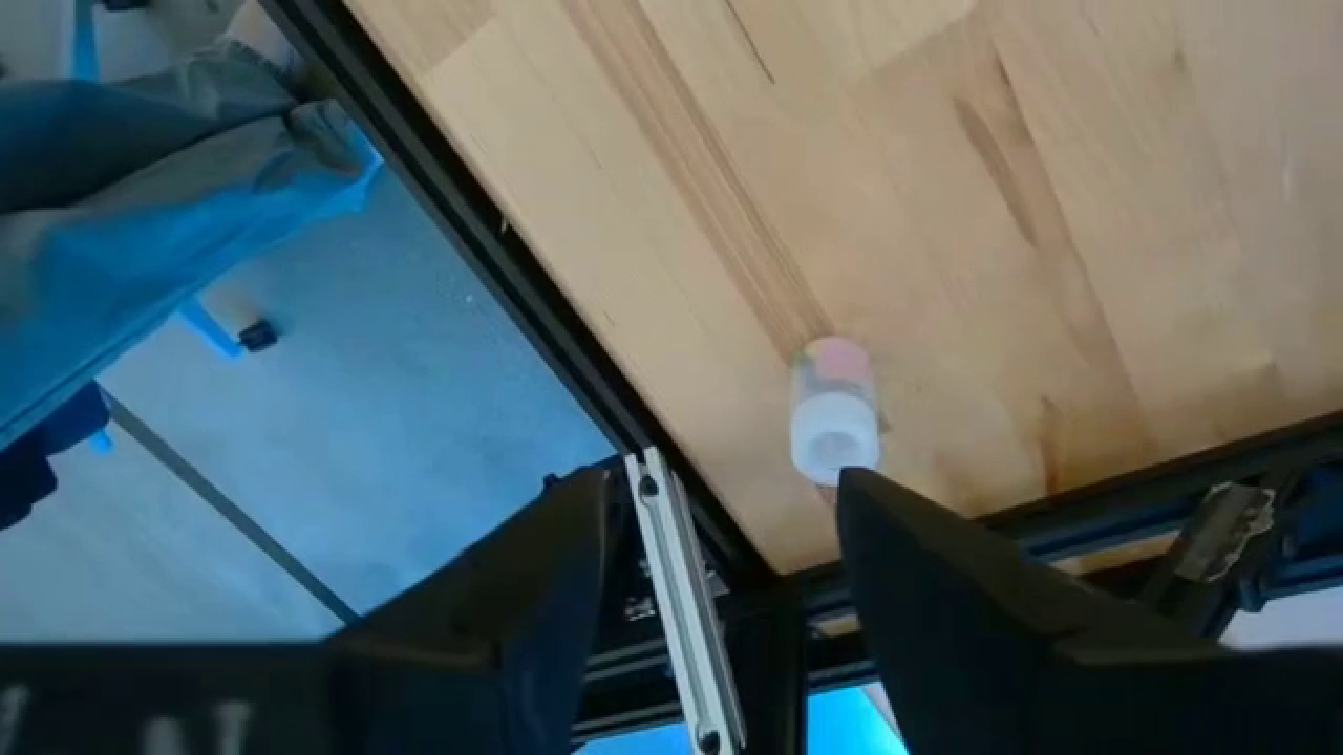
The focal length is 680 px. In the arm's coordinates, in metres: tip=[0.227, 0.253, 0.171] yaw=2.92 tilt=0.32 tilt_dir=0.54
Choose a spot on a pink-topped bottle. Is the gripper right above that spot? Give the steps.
Pink-topped bottle: at (834, 412)
Where the gripper would land: (805, 168)
Gap right in the picture ≈ 0.022 m
Gap up in the picture ≈ -0.072 m
Picture right, in the arm's axes = (cos(yaw), sin(yaw)) = (cos(2.92), sin(2.92)) = (-0.976, 0.220)
Picture up, in the arm's axes = (-sin(yaw), cos(yaw)) = (-0.220, -0.976)
Move = gap right × picture right + gap up × picture up = 0.022 × (-0.976, 0.220) + (-0.072) × (-0.220, -0.976) = (-0.006, 0.075) m
New position = tip + move = (0.227, 0.253) + (-0.006, 0.075) = (0.221, 0.328) m
Distance to move = √((-0.006)² + 0.075²) = 0.075 m
Lined up (within 0.02 m)? 0.075 ≥ 0.02, so no
